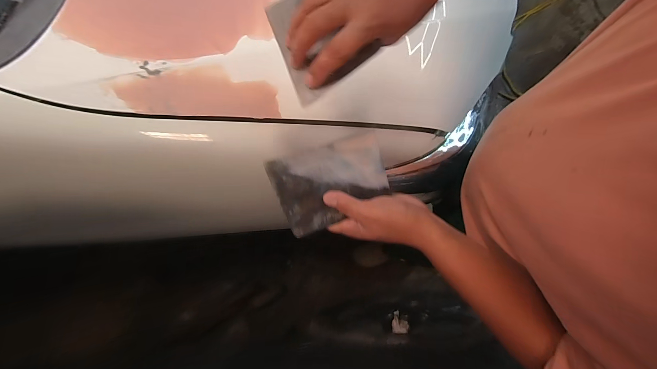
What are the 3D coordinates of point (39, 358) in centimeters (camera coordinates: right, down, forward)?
(-118.2, 71.1, 118.5)

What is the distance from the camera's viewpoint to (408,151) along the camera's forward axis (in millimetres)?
551

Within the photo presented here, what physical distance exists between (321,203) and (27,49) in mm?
408

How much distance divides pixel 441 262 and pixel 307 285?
1291mm

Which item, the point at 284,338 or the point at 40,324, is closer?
the point at 284,338

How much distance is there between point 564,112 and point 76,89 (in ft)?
1.842

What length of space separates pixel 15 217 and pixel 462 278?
2.261 feet

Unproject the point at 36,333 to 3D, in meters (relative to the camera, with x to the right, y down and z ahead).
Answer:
(-1.263, 0.646, 1.250)

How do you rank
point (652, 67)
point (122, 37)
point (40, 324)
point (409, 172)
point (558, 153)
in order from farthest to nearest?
1. point (40, 324)
2. point (409, 172)
3. point (122, 37)
4. point (558, 153)
5. point (652, 67)

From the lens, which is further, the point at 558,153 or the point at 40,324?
the point at 40,324

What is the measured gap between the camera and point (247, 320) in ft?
4.508

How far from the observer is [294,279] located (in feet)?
5.047

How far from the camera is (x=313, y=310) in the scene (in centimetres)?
143.8

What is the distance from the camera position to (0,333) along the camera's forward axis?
3.980 feet

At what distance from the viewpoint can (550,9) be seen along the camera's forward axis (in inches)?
64.84

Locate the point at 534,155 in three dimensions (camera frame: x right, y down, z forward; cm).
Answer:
(23.0, -3.3, 32.3)

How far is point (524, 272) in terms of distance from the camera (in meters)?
0.323

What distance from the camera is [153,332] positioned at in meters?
1.369

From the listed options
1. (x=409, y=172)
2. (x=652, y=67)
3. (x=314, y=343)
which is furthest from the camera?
(x=314, y=343)

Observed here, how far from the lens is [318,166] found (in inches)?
14.03

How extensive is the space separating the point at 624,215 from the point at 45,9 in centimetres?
64.5

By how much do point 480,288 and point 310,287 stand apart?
4.220 ft

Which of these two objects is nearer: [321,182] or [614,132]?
[614,132]
